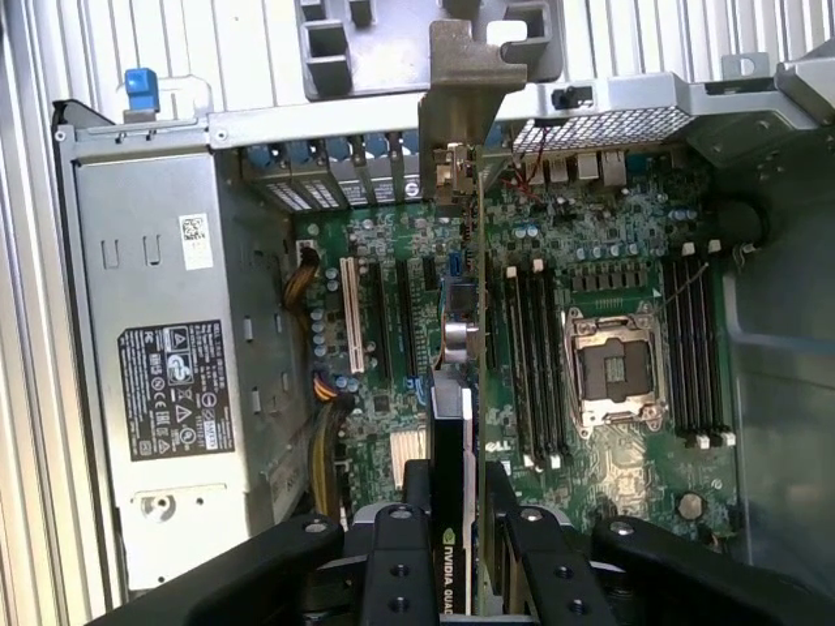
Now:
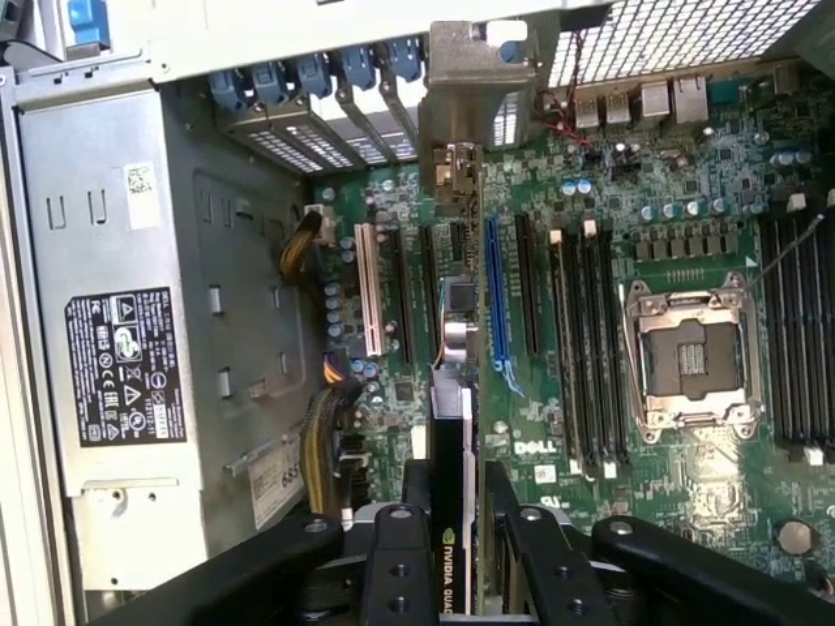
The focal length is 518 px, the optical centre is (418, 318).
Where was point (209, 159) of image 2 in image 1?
[240, 208]
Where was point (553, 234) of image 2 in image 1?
[510, 269]
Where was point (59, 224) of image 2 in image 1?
[113, 265]
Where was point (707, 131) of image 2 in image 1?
[624, 191]
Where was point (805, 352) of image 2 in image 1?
[695, 362]
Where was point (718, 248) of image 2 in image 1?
[633, 282]
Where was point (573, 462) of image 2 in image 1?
[526, 457]
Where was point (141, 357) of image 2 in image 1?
[193, 380]
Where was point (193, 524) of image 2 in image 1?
[238, 523]
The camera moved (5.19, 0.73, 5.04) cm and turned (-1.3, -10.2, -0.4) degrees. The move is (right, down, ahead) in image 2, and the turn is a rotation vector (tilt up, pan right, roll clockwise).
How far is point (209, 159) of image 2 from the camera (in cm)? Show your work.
Same point in image 1: (240, 208)
Lens distortion: small
With the camera's turn undone = (240, 208) rotated by (1.3, 10.2, 0.4) degrees = (338, 200)
Parallax in x = 338 − 209 = 129 px
Pixels from centre = 338 − 418 = -80 px
Depth = (focal length × move right − pixels from centre × move ahead) ÷ parallax = (518 × 5.19 − (-80) × 5.04) ÷ 129 = (2688.42 − (-403.2)) ÷ 129 = 3091.62 ÷ 129 = 24.0 cm
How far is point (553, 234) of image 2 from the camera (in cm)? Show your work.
Same point in image 1: (510, 269)
Lens distortion: small
With the camera's turn undone = (510, 269) rotated by (1.3, 10.2, 0.4) degrees = (610, 255)
Parallax in x = 610 − 553 = 57 px
Pixels from centre = 610 − 418 = 192 px
Depth = (focal length × move right − pixels from centre × move ahead) ÷ parallax = (518 × 5.19 − 192 × 5.04) ÷ 57 = (2688.42 − 967.68) ÷ 57 = 1720.74 ÷ 57 = 30.2 cm
